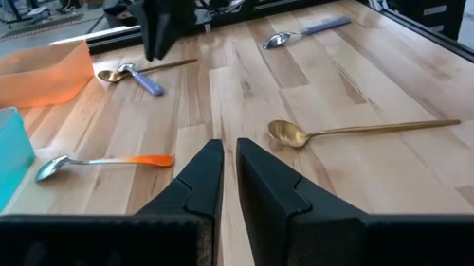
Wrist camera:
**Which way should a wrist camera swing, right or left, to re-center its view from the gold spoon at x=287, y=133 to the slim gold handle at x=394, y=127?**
Right

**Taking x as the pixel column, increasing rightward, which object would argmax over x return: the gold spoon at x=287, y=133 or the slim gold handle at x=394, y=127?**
The slim gold handle

